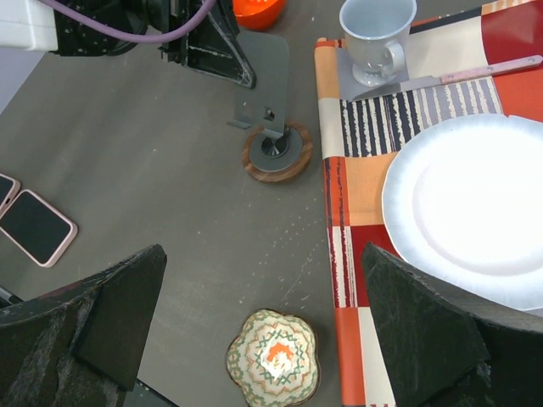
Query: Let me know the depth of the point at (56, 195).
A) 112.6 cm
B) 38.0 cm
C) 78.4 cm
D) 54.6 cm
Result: D) 54.6 cm
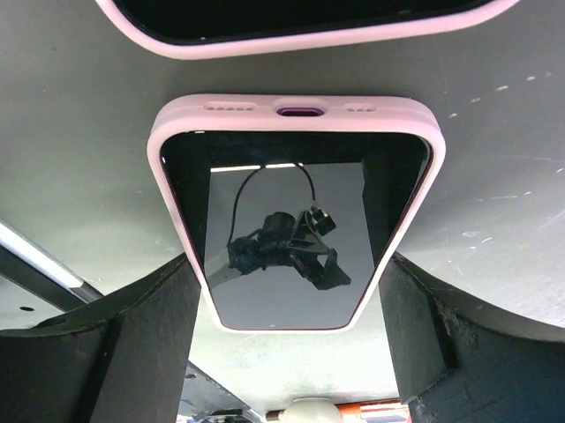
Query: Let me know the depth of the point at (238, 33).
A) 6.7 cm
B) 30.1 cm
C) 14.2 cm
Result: A) 6.7 cm
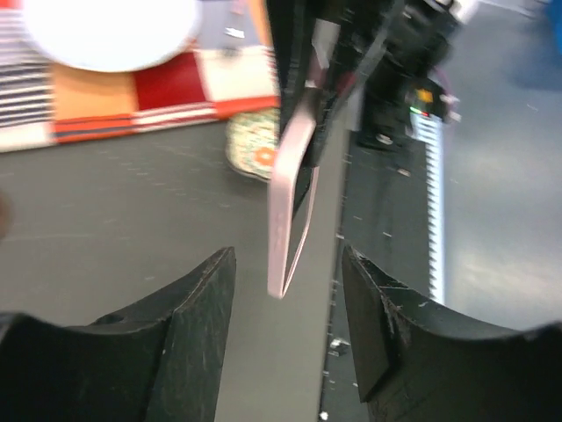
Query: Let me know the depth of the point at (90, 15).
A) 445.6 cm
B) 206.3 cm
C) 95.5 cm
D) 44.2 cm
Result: D) 44.2 cm
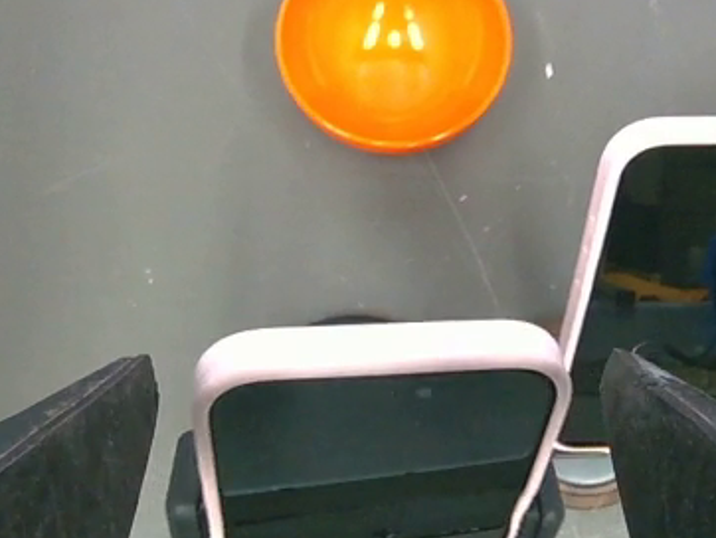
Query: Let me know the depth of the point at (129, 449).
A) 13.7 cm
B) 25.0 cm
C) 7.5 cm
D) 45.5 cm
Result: A) 13.7 cm
